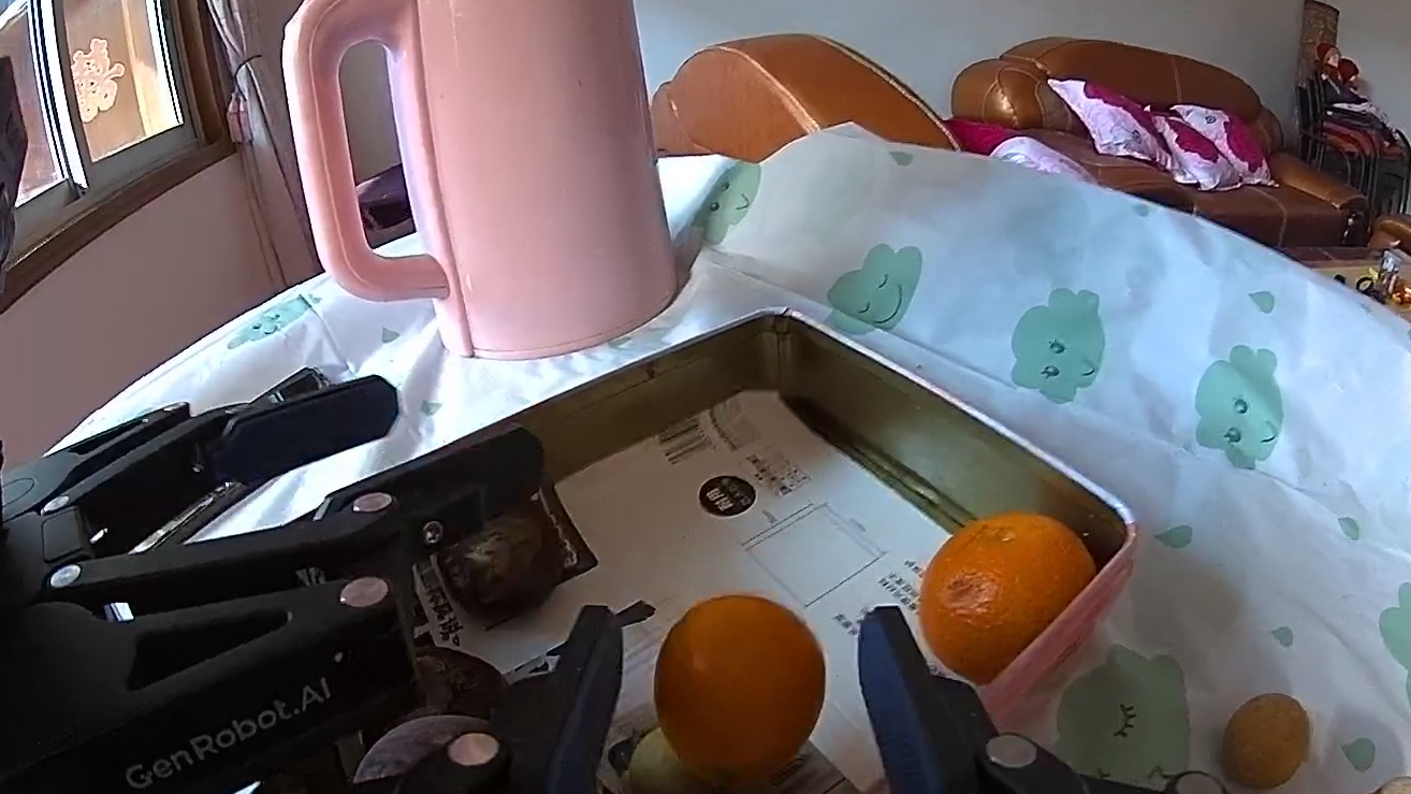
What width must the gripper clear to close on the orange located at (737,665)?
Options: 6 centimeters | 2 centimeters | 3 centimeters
3 centimeters

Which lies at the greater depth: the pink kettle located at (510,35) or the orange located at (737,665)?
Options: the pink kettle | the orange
the pink kettle

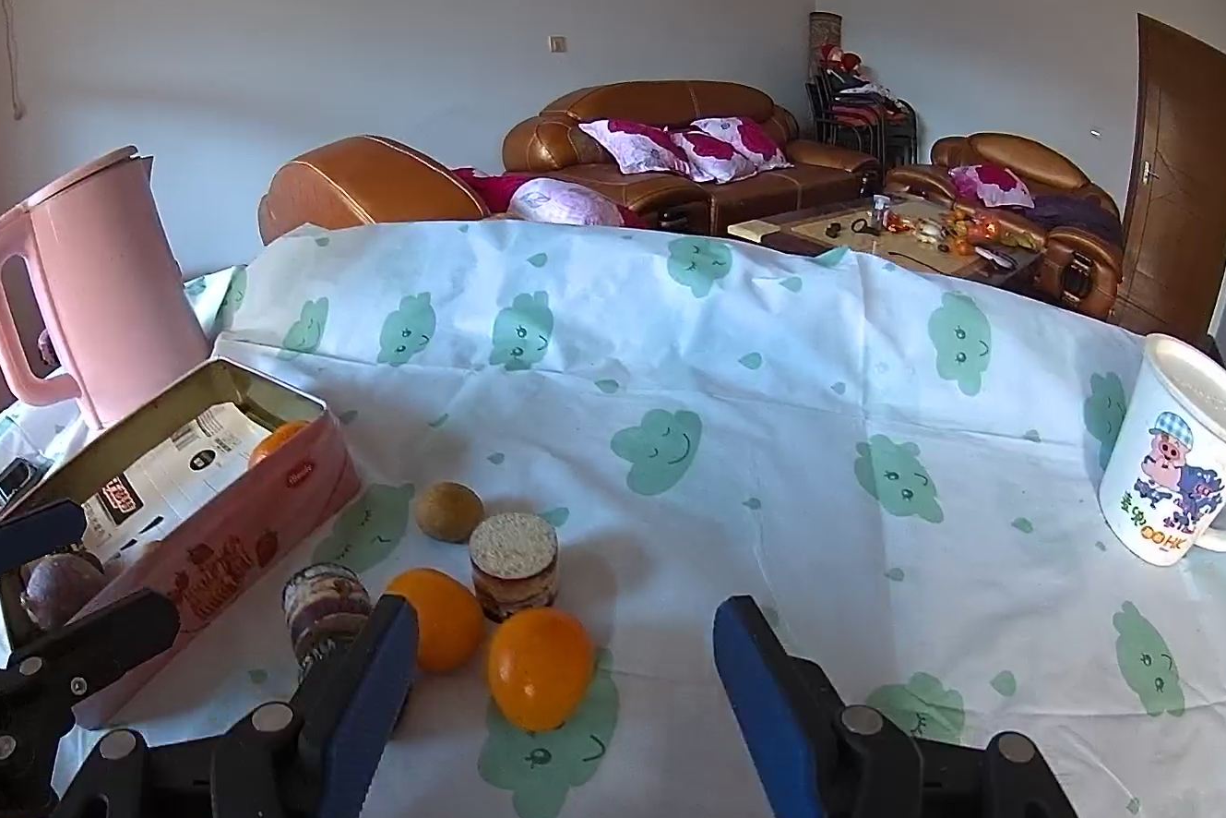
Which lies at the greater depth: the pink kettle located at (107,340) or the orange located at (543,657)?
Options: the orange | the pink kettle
the pink kettle

